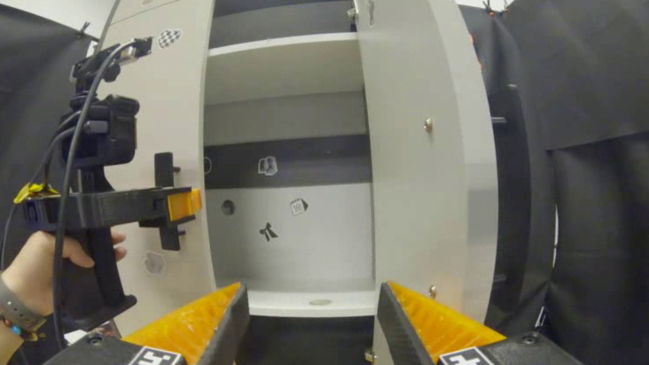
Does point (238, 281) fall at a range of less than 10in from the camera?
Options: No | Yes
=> No
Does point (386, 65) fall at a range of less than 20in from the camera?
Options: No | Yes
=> Yes
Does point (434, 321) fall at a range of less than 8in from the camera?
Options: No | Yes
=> Yes
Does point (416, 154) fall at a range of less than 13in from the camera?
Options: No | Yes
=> Yes
